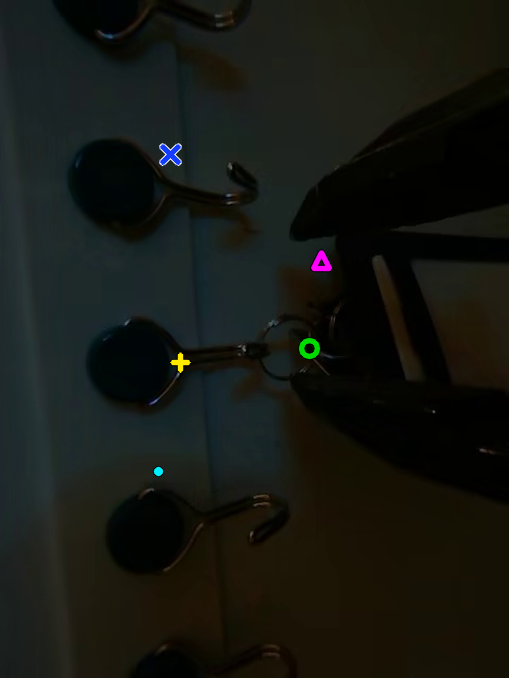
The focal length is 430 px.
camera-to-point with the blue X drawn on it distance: 11.1 cm
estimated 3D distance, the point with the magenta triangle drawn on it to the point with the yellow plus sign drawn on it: 5.6 cm
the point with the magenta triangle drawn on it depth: 13.4 cm
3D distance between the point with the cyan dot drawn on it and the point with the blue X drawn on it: 8.3 cm
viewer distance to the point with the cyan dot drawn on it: 10.9 cm
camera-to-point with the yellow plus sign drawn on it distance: 11.0 cm
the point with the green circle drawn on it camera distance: 12.7 cm
